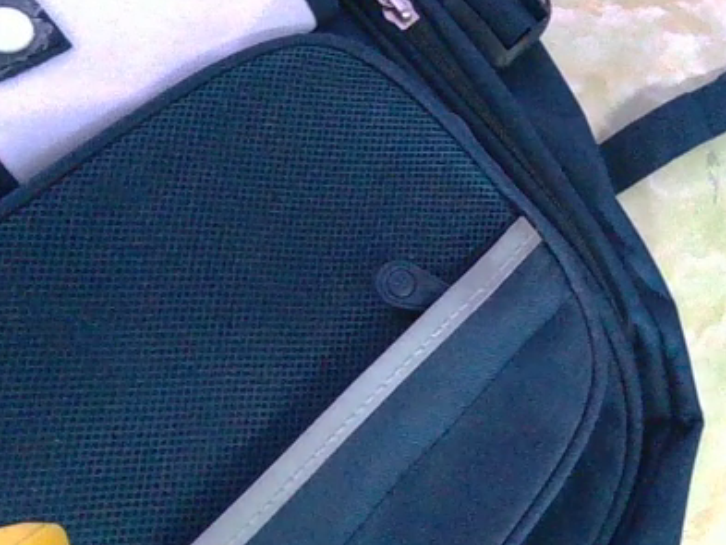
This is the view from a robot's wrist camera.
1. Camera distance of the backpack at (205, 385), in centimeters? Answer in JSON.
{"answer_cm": 19.2}
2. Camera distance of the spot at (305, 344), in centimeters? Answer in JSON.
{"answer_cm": 20.1}
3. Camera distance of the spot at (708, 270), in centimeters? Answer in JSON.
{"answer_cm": 30.9}
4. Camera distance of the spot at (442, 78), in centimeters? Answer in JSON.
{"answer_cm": 24.4}
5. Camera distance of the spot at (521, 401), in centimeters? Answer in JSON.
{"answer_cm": 20.4}
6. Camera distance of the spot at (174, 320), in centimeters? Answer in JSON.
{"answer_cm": 19.6}
